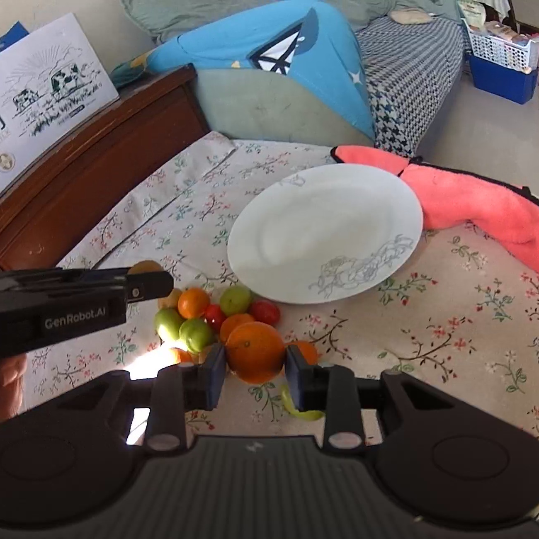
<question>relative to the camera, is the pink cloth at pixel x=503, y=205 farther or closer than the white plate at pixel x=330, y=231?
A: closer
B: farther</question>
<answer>A</answer>
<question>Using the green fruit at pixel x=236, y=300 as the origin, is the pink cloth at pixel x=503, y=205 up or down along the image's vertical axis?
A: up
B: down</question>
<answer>A</answer>
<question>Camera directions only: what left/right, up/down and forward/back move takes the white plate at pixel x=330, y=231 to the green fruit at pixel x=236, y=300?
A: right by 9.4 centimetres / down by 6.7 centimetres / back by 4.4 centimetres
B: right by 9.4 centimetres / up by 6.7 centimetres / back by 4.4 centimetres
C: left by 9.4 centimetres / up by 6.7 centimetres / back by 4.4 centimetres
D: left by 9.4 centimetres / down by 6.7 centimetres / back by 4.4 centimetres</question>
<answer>D</answer>
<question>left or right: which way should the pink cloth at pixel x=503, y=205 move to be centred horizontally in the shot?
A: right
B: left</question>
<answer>B</answer>
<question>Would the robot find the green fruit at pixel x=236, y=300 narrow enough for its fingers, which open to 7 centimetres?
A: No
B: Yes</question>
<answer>B</answer>
